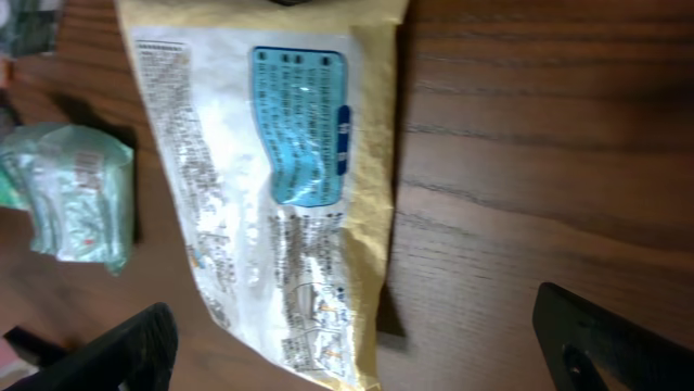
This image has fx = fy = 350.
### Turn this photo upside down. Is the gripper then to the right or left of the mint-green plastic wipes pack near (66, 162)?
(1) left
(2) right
1

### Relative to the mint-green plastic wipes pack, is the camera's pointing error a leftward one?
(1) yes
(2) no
2

